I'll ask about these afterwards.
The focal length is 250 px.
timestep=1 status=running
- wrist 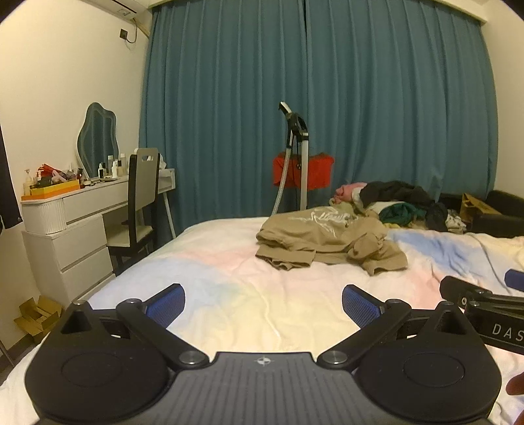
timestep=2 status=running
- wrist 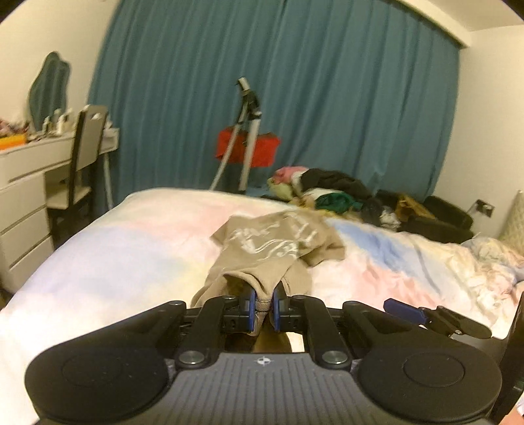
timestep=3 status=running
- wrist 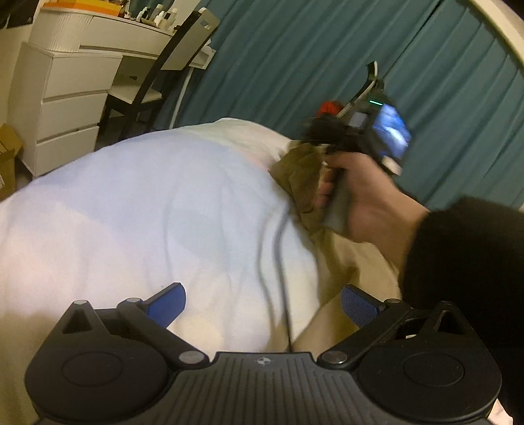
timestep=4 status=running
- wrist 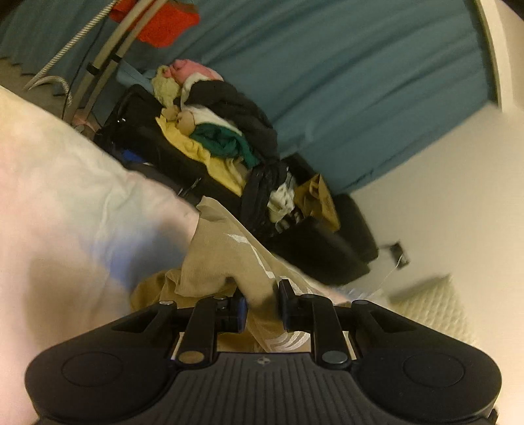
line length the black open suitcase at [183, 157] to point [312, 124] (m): 0.8
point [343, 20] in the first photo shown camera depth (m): 1.4
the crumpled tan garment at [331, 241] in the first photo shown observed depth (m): 0.6
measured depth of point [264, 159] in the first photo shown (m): 1.9
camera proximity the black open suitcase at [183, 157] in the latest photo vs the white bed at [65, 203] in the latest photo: white bed
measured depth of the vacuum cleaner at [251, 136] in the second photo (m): 1.3
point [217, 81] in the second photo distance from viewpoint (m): 1.6
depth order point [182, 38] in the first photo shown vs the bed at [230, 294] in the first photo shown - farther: point [182, 38] in the first photo shown
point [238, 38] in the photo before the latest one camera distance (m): 1.5
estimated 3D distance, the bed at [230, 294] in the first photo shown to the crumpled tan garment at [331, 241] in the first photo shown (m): 0.3
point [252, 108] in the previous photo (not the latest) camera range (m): 1.7
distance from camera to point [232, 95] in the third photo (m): 1.7
